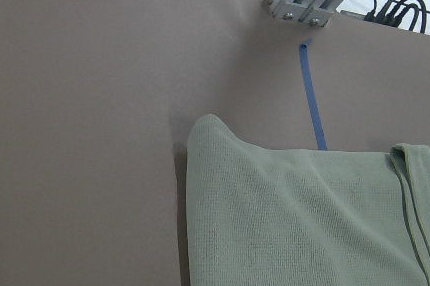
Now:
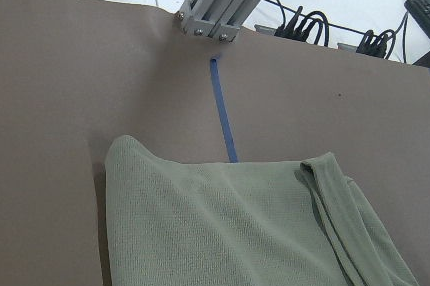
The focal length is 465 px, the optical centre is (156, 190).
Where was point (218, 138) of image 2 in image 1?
[304, 126]
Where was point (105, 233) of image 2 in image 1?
[186, 218]
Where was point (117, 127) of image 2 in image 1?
[200, 111]
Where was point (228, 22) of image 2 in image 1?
[321, 6]
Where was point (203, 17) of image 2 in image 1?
[295, 0]
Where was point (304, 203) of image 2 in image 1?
[394, 199]
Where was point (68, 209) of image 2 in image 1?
[150, 192]
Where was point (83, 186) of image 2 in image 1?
[165, 170]
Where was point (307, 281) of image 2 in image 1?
[395, 282]
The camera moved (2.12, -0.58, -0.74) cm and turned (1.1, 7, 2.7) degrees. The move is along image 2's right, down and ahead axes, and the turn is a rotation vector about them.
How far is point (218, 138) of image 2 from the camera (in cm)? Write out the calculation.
Same point in image 1: (304, 126)
Lens distortion: small
With the camera's turn undone = (304, 126) rotated by (-1.1, -7, -2.7) degrees = (240, 132)
Shift in x = 240 - 218 = 22 px
Pixels from centre = 240 - 156 = 84 px
Depth = (focal length * move right - pixels from centre * move ahead) / shift = (465 * 2.12 - 84 * (-0.74)) / 22 = (985.8 - (-62.16)) / 22 = 1047.96 / 22 = 47.6 cm
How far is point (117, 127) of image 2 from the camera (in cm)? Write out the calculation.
Same point in image 1: (200, 111)
Lens distortion: small
With the camera's turn undone = (200, 111) rotated by (-1.1, -7, -2.7) degrees = (139, 120)
Shift in x = 139 - 117 = 22 px
Pixels from centre = 139 - 156 = -17 px
Depth = (focal length * move right - pixels from centre * move ahead) / shift = (465 * 2.12 - (-17) * (-0.74)) / 22 = (985.8 - 12.58) / 22 = 973.22 / 22 = 44.2 cm
